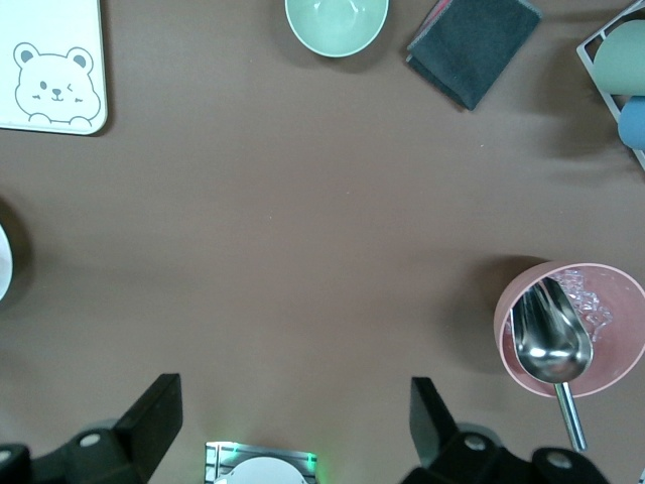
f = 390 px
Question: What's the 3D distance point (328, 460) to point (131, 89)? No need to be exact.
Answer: roughly 660 millimeters

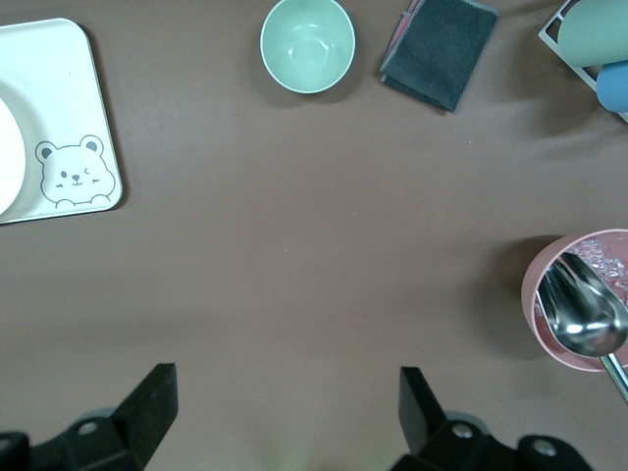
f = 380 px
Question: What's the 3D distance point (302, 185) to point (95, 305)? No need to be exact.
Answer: roughly 385 millimeters

